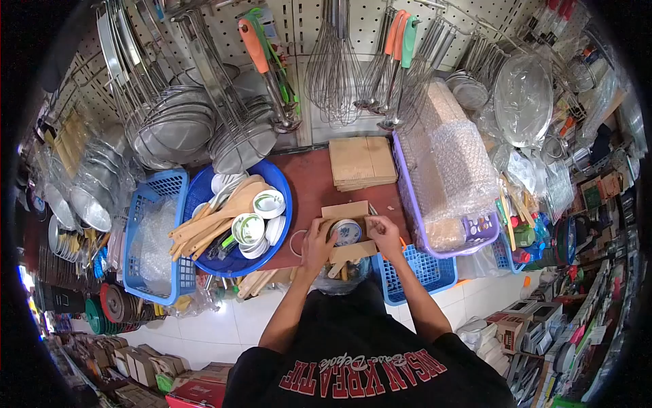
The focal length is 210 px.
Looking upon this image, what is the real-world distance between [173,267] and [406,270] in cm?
60.7

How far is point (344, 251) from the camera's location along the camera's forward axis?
21.30 inches

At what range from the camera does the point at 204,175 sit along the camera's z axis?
1.789 feet

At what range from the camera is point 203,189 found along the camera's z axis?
1.839 ft

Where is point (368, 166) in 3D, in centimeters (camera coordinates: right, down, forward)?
(10.8, -12.5, 65.8)

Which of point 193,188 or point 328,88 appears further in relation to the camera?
point 193,188

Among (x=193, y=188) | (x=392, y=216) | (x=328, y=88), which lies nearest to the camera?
(x=328, y=88)

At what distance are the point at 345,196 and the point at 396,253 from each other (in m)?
0.275

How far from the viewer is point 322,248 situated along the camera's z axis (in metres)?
0.511

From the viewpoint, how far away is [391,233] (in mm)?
507

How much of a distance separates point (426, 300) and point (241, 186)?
55.4 cm

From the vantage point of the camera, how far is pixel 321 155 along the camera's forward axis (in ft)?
2.408

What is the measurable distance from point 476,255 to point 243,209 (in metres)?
1.128

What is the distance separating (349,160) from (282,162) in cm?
24.4

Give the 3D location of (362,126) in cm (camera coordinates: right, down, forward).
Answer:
(10.8, -30.8, 77.2)

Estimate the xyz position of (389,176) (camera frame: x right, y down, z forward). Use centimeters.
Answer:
(18.2, -9.7, 67.0)

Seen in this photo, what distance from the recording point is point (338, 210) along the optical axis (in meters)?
0.559

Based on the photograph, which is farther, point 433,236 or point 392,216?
point 392,216

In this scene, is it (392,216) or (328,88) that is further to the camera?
(392,216)

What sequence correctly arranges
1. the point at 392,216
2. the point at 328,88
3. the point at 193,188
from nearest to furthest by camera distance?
the point at 328,88 < the point at 193,188 < the point at 392,216

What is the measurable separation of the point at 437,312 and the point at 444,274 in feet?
2.352

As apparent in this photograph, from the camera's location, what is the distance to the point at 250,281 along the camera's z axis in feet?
2.846

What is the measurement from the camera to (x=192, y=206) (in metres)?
0.534
